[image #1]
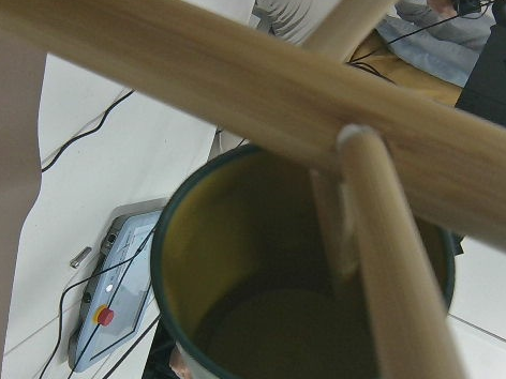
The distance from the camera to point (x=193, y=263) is 0.152 meters.
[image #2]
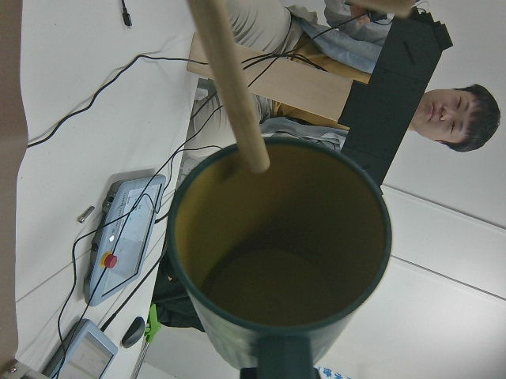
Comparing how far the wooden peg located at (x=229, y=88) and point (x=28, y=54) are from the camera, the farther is point (x=28, y=54).
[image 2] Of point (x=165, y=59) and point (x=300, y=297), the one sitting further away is point (x=165, y=59).
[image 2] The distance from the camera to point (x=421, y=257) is 2.309 meters.
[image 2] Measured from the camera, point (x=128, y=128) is 0.760 meters away.
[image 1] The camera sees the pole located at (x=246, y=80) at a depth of 0.107 meters.
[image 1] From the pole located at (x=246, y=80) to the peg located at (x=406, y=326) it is 0.063 meters.
